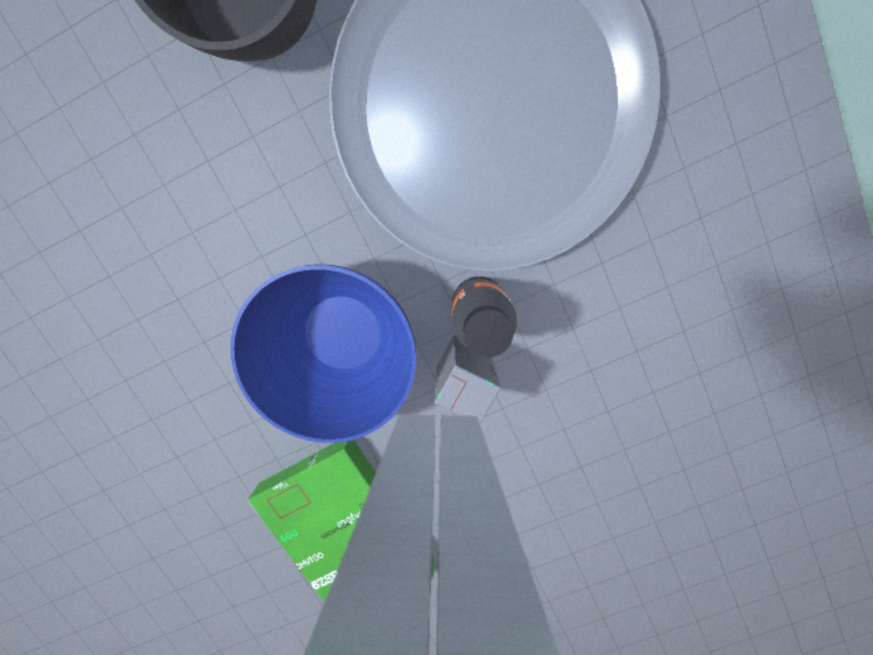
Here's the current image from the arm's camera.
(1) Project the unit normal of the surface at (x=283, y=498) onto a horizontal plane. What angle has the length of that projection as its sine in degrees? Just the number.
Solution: 0
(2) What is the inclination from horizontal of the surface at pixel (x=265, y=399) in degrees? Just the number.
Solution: 81
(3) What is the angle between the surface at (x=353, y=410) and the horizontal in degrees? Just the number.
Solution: 66
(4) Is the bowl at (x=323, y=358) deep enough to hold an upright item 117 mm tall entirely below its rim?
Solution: nope
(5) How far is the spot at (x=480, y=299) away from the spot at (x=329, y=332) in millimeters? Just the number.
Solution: 143
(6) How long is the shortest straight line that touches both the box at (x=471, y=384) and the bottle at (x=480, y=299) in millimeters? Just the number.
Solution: 11
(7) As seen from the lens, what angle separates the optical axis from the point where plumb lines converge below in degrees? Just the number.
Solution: 15
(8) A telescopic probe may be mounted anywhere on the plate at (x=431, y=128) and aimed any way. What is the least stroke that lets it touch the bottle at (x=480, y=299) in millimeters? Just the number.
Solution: 7
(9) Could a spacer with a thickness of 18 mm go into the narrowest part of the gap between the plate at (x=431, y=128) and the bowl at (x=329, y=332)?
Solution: yep
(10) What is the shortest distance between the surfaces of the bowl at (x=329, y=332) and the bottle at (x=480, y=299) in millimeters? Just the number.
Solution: 28
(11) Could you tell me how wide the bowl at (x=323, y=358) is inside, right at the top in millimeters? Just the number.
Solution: 121
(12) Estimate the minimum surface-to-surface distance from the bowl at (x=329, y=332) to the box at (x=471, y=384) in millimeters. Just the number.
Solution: 18
